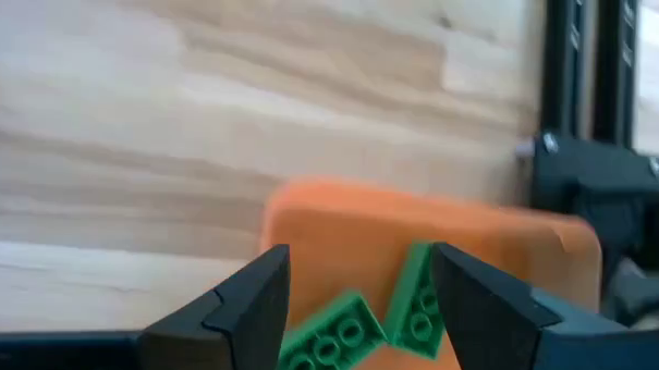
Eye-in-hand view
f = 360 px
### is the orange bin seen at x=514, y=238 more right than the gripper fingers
Yes

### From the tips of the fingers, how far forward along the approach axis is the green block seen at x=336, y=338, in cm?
5.5 centimetres

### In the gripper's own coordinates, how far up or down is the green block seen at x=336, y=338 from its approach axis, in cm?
8.2 centimetres down

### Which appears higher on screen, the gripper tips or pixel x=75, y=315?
The gripper tips

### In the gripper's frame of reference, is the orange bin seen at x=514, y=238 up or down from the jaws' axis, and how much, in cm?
5.8 centimetres down

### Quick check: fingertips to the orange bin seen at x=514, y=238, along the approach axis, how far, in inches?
4.9 inches

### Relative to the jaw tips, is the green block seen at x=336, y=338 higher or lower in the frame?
Lower

